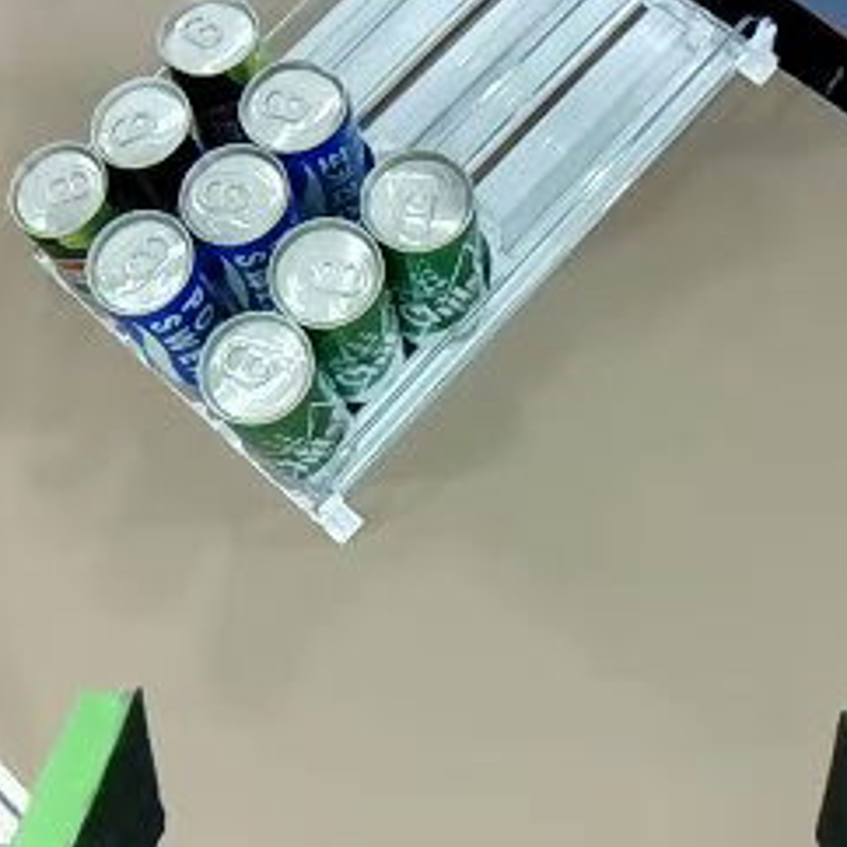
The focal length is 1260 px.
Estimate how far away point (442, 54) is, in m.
0.738
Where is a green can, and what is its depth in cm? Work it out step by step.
Position in the image: (327, 267)
Endpoints: (306, 332), (387, 276)
Size in the image = sqrt((387 - 306)**2 + (332 - 276)**2) = 98 px
True size ~ 4.3 cm
Distance = focal length * true size / size in the image = 1260 * 4.3 / 98 = 55.3 cm
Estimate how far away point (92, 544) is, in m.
0.667
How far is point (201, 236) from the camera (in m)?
0.561
